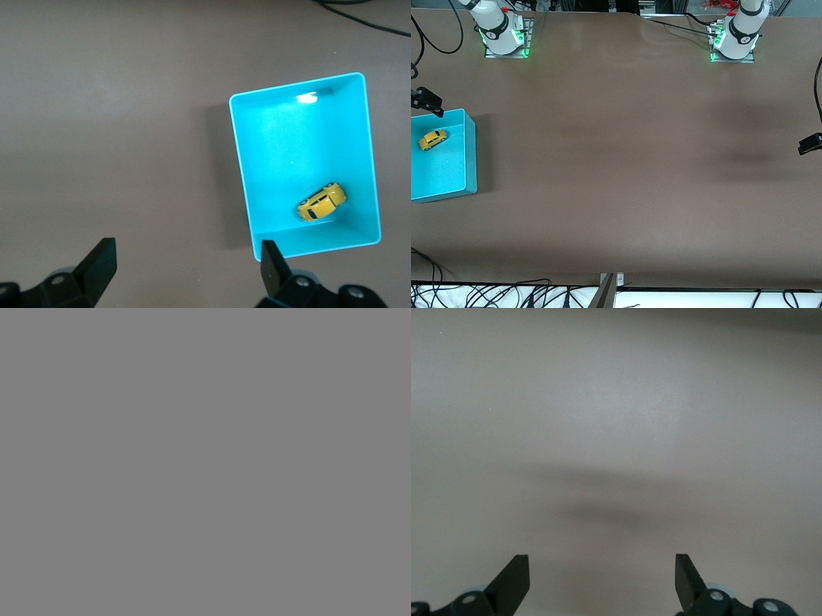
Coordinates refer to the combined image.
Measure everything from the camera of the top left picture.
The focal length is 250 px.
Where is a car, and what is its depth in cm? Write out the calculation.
Position in the image: (321, 201)
Edges: (301, 217), (343, 189)
Size in the image = √((343 - 301)² + (217 - 189)²) = 50 px
Physical size ≈ 10.5 cm
Distance = focal length · physical size / size in the image = 250 · 10.5 / 50 = 52.5 cm
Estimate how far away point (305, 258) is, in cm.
57.4
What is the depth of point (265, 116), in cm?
53.9
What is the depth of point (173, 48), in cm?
52.9
